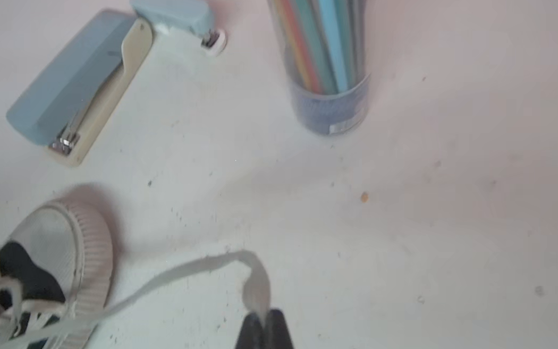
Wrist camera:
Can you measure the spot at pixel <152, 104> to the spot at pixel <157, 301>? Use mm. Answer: 172 mm
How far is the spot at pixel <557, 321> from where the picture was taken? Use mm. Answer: 259 mm
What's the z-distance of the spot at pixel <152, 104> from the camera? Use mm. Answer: 353 mm
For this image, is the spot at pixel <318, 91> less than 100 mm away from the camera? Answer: nope
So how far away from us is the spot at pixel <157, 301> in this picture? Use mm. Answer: 297 mm
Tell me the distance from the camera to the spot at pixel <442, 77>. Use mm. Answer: 321 mm
